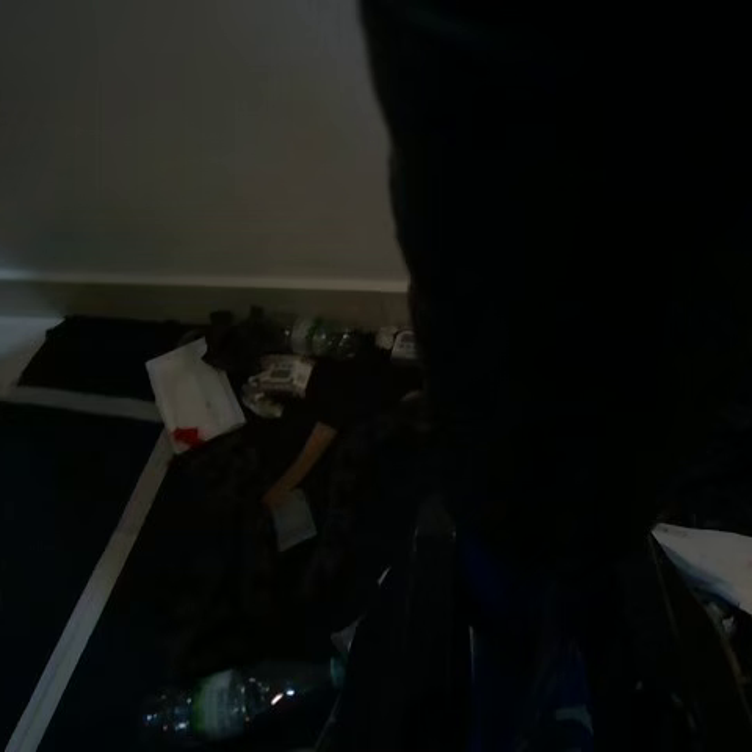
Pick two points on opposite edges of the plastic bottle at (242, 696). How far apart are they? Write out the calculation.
Physical size ≈ 5.6 cm
Opposite edges: (233, 669), (252, 725)
Size in pixels = √((252 − 233)² + (725 − 669)²) = 59 px
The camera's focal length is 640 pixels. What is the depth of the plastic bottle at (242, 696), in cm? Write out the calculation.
Distance from the camera = focal length × physical size / size in pixels = 640 × 5.6 / 59 = 60.7 cm
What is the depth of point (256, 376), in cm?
89.3
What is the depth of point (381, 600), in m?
0.078
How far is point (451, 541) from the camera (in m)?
0.078
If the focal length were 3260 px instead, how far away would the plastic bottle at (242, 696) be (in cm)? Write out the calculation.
Distance from the camera = focal length × physical size / size in pixels = 3260 × 5.6 / 59 = 309.4 cm
